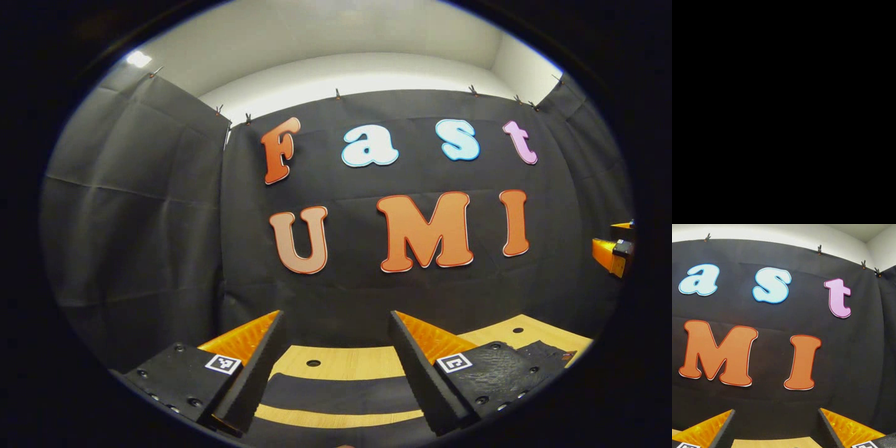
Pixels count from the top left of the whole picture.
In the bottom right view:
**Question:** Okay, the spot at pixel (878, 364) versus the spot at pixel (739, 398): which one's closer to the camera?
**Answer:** spot at pixel (739, 398)

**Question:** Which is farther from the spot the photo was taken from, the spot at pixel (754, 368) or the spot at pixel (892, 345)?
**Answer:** spot at pixel (892, 345)

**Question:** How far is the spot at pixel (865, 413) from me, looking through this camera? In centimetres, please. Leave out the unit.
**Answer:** 84.0

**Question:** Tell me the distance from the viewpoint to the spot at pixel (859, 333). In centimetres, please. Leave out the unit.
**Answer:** 90.3

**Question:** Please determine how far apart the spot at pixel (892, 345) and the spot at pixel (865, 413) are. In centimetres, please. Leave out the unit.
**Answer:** 55.1

